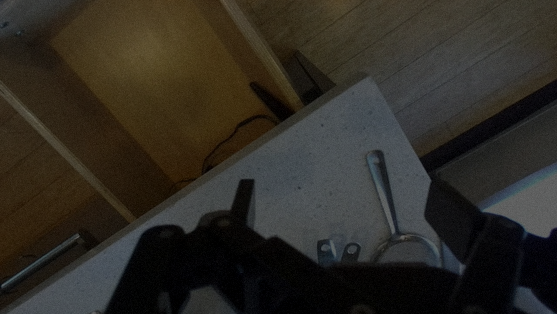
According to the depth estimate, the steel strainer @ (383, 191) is 31.9 cm from the camera.
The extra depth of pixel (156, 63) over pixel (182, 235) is 31.7 cm.
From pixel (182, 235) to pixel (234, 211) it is 2.4 cm.
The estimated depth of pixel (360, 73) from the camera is 30.1 cm.
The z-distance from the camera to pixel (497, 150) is 122.9 cm.
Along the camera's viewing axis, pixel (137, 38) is 41.2 cm out.
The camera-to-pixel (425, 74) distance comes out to 124.9 cm.
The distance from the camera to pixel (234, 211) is 12.5 cm.
